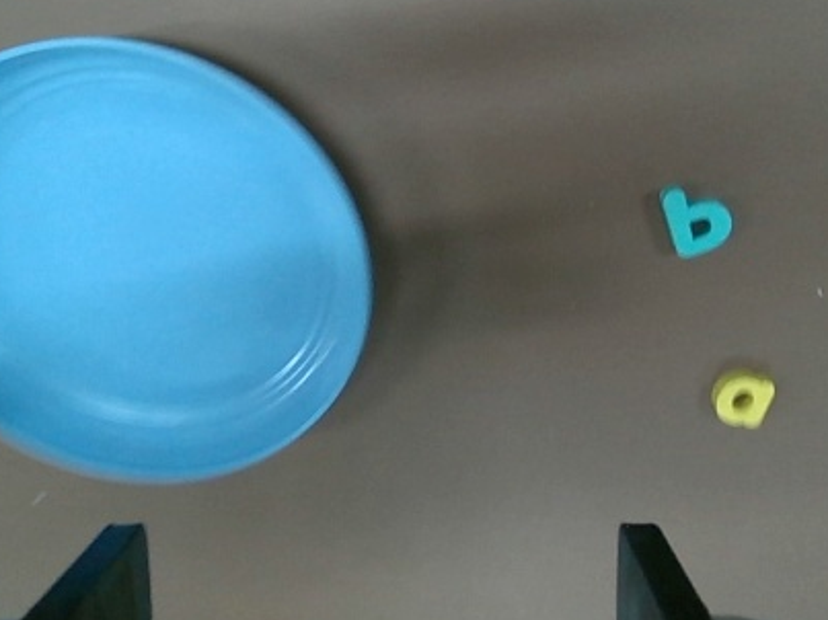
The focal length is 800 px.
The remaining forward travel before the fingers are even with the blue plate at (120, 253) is 17 cm.
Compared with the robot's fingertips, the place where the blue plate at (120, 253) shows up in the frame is higher.
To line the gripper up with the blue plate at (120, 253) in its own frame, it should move 12 cm left and 4 cm up.
